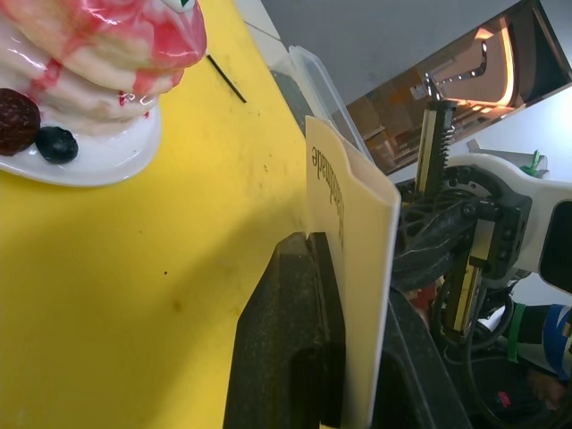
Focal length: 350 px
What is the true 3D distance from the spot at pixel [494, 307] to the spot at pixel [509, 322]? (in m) Around 0.023 m.
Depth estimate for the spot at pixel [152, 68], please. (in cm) I'd say 13.1 cm.
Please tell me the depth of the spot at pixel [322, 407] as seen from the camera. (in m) Close to 0.059 m.
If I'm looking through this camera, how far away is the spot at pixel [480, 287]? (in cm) It's about 16.6 cm away.
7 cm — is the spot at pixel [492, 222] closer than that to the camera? no
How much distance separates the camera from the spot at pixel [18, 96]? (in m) 0.115 m or so.
